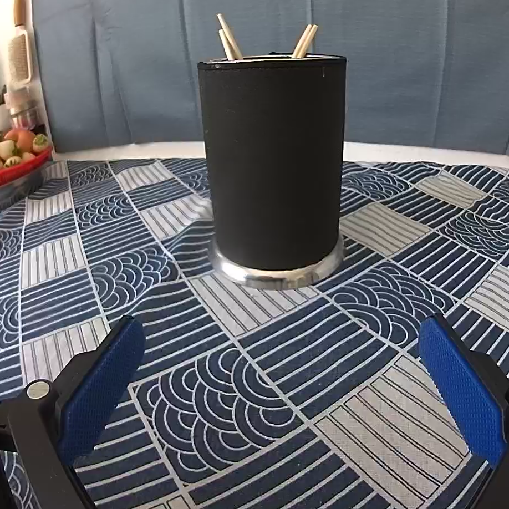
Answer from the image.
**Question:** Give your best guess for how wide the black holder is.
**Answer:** Around 9.6 cm.

